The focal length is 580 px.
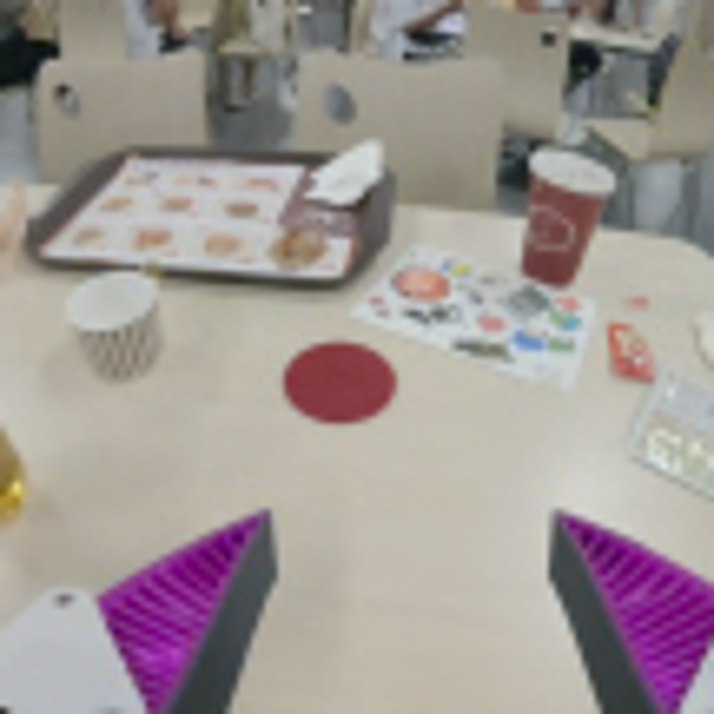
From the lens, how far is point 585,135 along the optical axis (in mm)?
1849

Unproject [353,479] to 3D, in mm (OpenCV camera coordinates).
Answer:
(-4, 86, 402)

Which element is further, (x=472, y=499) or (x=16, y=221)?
(x=16, y=221)

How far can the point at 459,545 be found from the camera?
36.3 cm

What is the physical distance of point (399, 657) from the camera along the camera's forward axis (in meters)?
0.30

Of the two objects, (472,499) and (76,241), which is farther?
(76,241)

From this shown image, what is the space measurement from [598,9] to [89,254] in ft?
7.92

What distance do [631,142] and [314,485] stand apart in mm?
1913

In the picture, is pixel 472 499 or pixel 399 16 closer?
pixel 472 499

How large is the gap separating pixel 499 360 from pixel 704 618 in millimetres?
424

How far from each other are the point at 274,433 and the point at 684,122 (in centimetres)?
188.5

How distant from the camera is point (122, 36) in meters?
1.75

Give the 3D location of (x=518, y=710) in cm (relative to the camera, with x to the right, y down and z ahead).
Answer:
(8.5, 20.5, 27.5)

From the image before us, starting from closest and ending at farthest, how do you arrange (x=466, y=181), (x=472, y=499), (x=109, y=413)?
(x=472, y=499) < (x=109, y=413) < (x=466, y=181)

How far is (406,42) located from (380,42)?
125mm

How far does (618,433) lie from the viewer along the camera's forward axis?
436mm

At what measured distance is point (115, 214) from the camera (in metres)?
0.66

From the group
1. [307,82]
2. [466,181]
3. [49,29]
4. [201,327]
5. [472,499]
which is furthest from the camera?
[49,29]

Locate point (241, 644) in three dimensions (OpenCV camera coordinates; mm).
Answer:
(-26, 61, 109)

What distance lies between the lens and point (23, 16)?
2.00 m

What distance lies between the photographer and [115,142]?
92.1 cm

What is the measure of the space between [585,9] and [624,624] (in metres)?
2.63

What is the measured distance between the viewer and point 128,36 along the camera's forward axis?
5.988 feet
